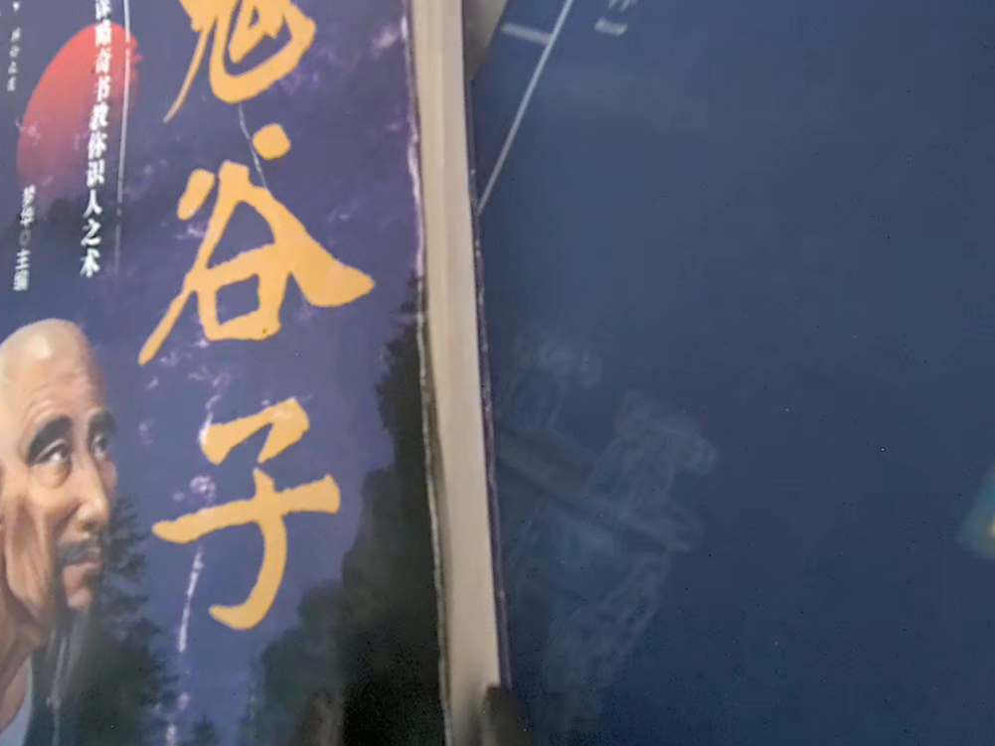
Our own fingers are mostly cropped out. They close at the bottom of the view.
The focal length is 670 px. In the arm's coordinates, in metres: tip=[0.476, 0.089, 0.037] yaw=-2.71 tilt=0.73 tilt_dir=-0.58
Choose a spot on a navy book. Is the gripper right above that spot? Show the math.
Navy book: at (842, 381)
Going straight down, the gripper lands at: (420, 729)
Gap right in the picture ≈ 0.055 m
Gap up in the picture ≈ 0.045 m
Picture right, in the arm's axes = (cos(yaw), sin(yaw)) = (cos(-2.71), sin(-2.71)) = (-0.908, -0.418)
Picture up, in the arm's axes = (-sin(yaw), cos(yaw)) = (0.418, -0.908)
Move = gap right × picture right + gap up × picture up = 0.055 × (-0.908, -0.418) + 0.045 × (0.418, -0.908) = (-0.031, -0.064) m
New position = tip + move = (0.476, 0.089) + (-0.031, -0.064) = (0.445, 0.025) m
Length of the move = √((-0.031)² + (-0.064)²) = 0.071 m
Lined up (within 0.02 m)? 0.071 ≥ 0.02, so no
